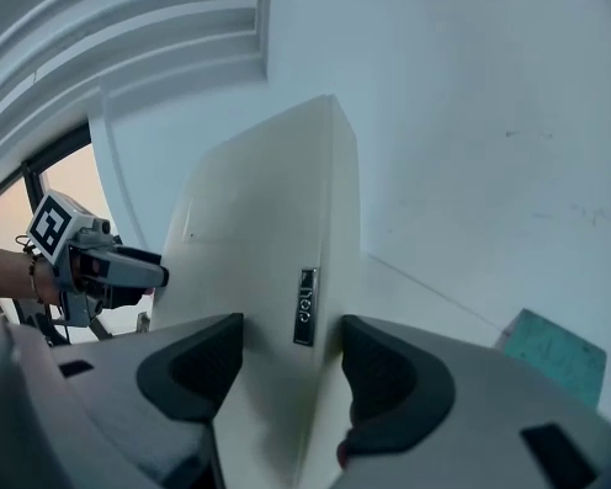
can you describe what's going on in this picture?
a gripper's two dark-tipped fingers are at the edge of a cream-coloured item with a small dark label, and another gripper held by someone is at its left side. behind it are pale walls and a window, with a flat teal object at the lower right.

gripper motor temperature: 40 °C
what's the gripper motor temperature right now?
the gripper motor is at 40 °c.

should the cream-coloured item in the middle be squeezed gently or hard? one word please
gently

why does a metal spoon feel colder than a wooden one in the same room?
metal conducts heat away from your hand faster than wood does.

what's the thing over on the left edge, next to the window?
a hand-held gripper

State how much farther from the camera pixel column 277, row 74 is than the folder @ column 263, row 226. Give it in centimetres.
56.1 centimetres

